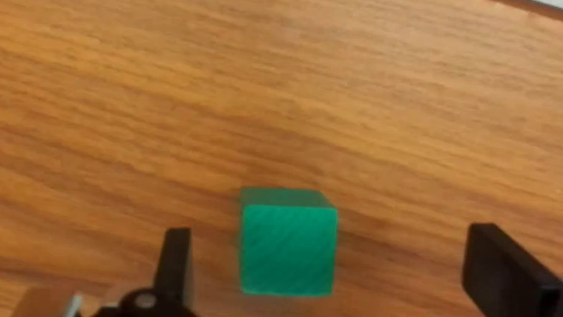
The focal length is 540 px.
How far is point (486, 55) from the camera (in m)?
0.19
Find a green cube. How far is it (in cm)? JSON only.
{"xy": [288, 216], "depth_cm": 17.0}
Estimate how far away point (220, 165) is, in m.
0.20
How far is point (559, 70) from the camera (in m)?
0.20
